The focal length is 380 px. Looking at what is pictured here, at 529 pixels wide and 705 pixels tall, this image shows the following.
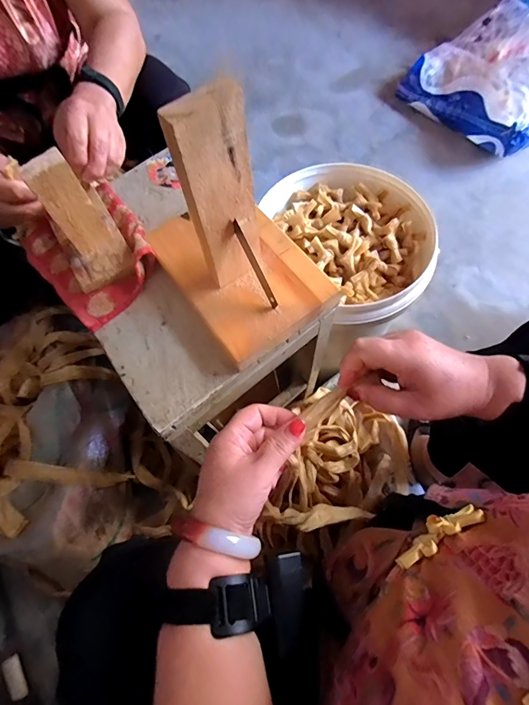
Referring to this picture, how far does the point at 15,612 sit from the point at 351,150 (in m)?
1.49

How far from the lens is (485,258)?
1034 millimetres

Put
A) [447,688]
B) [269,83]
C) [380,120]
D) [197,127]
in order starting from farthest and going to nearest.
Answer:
1. [269,83]
2. [380,120]
3. [197,127]
4. [447,688]

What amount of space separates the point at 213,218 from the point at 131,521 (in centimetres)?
66.3

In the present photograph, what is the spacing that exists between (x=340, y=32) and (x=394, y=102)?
42.2 centimetres

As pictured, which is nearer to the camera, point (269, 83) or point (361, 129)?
point (361, 129)

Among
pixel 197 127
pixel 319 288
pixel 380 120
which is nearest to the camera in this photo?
pixel 197 127

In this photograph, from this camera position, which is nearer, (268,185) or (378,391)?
(378,391)

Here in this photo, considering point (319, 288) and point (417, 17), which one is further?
point (417, 17)

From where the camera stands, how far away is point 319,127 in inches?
49.38

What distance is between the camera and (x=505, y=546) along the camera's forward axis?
23.8 cm

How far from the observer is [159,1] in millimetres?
1718

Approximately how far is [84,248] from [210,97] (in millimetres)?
276

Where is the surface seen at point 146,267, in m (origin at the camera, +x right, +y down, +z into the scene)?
(-0.144, -0.104, 0.465)

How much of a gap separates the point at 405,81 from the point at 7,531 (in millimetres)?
1599

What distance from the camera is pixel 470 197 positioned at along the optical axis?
1083 millimetres

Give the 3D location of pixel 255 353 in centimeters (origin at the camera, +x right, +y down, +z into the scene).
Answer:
(-1.0, 0.1, 39.0)

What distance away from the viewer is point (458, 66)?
1.19 meters

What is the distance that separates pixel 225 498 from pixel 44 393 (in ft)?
1.74

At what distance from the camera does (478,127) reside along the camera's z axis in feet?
3.82

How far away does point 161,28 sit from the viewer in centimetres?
164.6

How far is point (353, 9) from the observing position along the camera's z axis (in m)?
1.50

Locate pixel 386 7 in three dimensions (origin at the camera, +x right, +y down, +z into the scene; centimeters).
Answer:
(48.5, -136.8, 150.7)
